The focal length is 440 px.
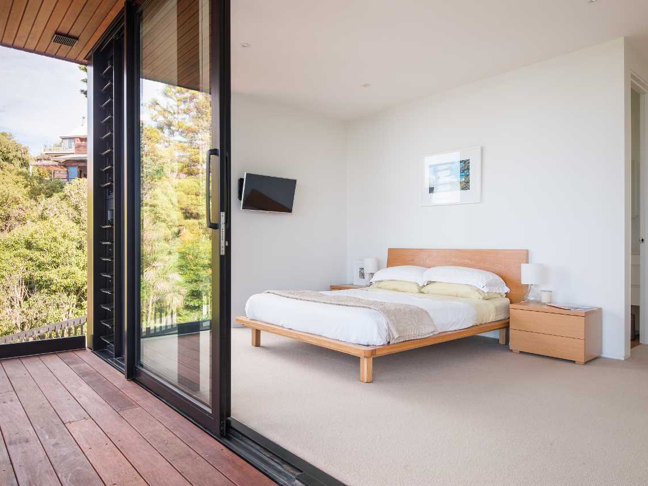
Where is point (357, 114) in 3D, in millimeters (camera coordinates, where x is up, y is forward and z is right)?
(1805, 6202, 464)

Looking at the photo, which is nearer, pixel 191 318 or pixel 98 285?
pixel 191 318

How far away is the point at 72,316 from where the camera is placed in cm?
464

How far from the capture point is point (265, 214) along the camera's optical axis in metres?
5.63

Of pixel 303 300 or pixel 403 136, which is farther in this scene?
pixel 403 136

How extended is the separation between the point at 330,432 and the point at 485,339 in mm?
3057

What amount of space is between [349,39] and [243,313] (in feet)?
10.9

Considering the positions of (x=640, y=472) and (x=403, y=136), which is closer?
(x=640, y=472)

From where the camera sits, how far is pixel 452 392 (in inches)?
117

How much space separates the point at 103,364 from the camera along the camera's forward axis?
11.3 feet

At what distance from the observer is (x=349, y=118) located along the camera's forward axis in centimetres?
638

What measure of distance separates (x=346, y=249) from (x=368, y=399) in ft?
12.6

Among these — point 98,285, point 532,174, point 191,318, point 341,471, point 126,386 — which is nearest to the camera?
point 341,471

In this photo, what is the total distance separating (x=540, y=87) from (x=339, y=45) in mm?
2087

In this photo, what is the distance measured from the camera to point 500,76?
4785mm

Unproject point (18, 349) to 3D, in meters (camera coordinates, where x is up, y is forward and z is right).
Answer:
(-0.90, 3.66, -2.59)

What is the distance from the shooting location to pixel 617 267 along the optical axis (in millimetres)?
3933

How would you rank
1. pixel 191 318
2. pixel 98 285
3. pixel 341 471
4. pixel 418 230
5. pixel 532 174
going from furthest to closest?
pixel 418 230 → pixel 532 174 → pixel 98 285 → pixel 191 318 → pixel 341 471

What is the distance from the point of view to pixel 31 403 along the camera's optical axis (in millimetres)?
2585

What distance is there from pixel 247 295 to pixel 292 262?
803 millimetres

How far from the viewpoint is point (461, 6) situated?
11.1ft

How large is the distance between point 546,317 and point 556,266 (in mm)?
682

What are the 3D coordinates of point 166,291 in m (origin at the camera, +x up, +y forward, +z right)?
(-0.30, 2.69, -0.97)
